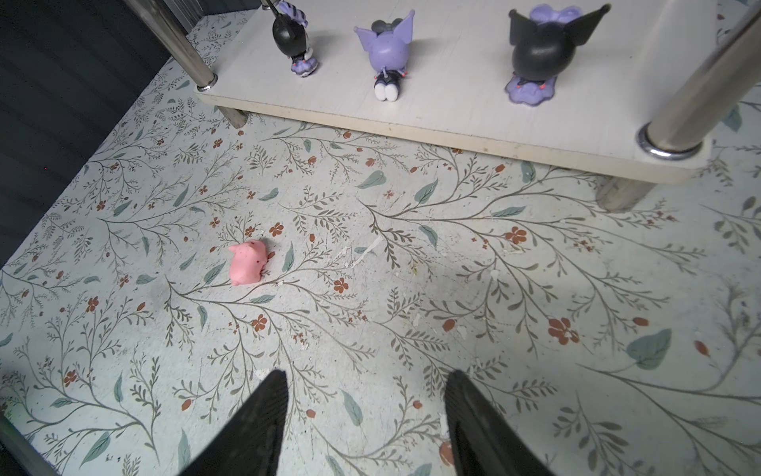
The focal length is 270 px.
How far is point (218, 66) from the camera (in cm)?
36.3
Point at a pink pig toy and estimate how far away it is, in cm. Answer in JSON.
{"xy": [249, 260], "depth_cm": 26.7}
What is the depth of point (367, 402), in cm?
20.9
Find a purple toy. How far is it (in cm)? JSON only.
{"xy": [387, 40], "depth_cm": 22.6}
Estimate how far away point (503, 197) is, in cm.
24.9
